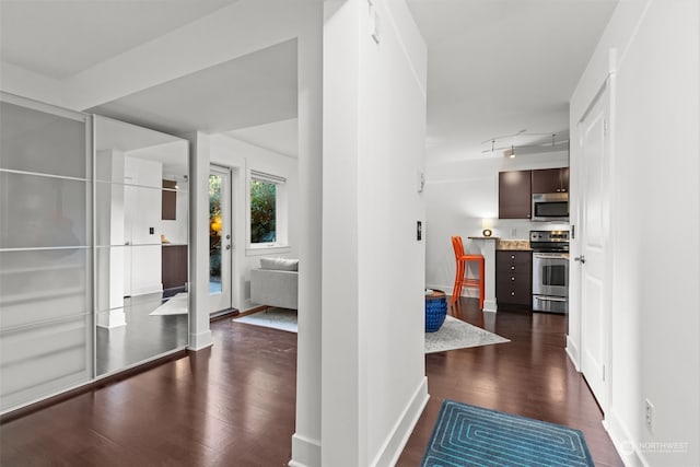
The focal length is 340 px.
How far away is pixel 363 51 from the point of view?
1.41 metres

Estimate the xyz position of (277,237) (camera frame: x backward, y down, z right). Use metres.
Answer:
(-5.91, 0.08, -1.26)

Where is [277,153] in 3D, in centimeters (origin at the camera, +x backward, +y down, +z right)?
(-565, -133, -121)

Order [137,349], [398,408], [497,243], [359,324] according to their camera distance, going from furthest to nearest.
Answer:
1. [497,243]
2. [137,349]
3. [398,408]
4. [359,324]

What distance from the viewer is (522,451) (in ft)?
5.85

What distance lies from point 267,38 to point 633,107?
6.34 feet

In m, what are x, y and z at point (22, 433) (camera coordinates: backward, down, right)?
(-1.99, 1.17, -1.91)

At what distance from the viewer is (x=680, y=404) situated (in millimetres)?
1226

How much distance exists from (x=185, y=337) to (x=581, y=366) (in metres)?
3.54

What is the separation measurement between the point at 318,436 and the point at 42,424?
179 centimetres

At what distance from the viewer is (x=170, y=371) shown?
9.38 ft

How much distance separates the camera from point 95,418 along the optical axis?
2139 millimetres

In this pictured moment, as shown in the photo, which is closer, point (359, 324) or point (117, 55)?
point (359, 324)

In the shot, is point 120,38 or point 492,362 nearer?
point 120,38

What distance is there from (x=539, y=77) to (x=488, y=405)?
8.68 feet

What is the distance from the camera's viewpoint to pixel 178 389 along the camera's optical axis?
2520 mm

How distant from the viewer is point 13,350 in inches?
90.8

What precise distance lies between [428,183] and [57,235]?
565 centimetres

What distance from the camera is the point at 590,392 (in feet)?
8.00

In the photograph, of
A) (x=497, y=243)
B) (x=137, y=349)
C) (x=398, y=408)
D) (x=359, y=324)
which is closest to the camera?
(x=359, y=324)

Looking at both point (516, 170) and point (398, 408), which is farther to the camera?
point (516, 170)

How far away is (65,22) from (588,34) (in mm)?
3369

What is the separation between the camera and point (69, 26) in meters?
2.16
